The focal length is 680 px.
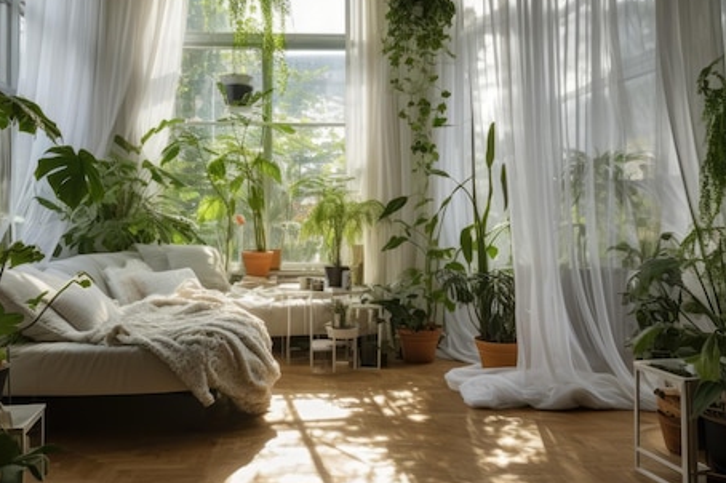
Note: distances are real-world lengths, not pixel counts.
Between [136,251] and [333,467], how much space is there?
2.79 metres

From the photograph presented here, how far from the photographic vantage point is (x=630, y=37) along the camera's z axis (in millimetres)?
3385

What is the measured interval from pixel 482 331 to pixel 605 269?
43.2 inches

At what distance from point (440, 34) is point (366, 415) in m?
2.41

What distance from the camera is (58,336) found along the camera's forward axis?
325 cm

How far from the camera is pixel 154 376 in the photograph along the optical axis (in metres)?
3.19

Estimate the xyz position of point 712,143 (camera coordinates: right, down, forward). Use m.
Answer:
(1.32, -0.37, 2.60)

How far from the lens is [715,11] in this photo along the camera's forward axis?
2839 millimetres

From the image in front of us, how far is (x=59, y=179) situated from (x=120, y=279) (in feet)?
6.60

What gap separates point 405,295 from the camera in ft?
16.7

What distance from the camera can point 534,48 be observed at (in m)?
4.00

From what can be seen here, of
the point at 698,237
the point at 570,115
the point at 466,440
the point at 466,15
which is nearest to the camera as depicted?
the point at 698,237

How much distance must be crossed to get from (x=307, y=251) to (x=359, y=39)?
6.15 feet

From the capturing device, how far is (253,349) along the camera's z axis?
3.50 meters

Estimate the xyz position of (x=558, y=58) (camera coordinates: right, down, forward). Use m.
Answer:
(1.12, -1.05, 3.90)

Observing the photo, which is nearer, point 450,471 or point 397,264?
point 450,471

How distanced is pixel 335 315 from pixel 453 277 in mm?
851

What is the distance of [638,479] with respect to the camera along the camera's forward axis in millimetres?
2737

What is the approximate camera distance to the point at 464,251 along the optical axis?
15.3 ft

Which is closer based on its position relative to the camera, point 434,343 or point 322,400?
point 322,400

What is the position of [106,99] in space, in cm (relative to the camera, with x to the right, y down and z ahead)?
(-202, -112, 532)

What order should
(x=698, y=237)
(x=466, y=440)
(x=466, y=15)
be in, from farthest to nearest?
(x=466, y=15)
(x=466, y=440)
(x=698, y=237)
